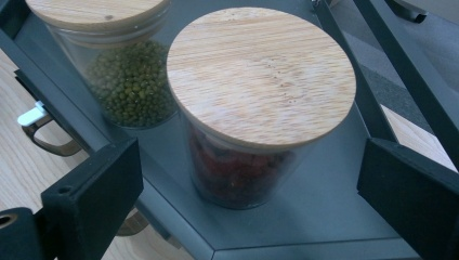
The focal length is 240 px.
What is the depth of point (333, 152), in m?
0.167
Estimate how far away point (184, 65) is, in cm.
8.4
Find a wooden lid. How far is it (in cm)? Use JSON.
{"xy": [260, 73], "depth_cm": 8.4}
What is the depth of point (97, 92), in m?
0.142
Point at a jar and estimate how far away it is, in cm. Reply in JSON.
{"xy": [102, 30], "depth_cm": 10.4}
